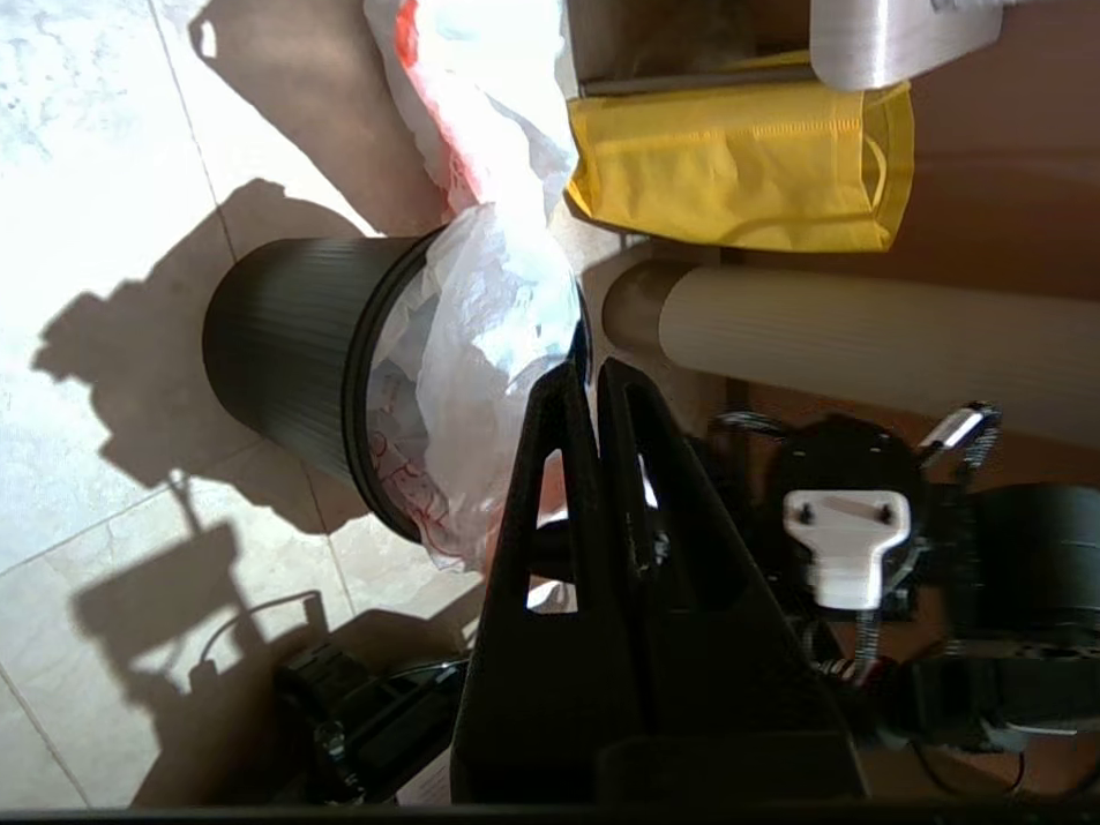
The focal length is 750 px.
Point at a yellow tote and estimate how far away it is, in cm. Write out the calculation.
Pixel: (761, 165)
Endpoints: (740, 247), (742, 85)
Apparent span = √((742 − 740)² + (247 − 85)²) = 162 px
Physical span ≈ 19.0 cm
Depth = focal length × physical span ÷ apparent span = 750 × 19.0 ÷ 162 = 88.0 cm
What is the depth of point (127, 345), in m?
0.623
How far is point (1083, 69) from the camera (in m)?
0.809
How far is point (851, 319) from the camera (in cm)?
87.7
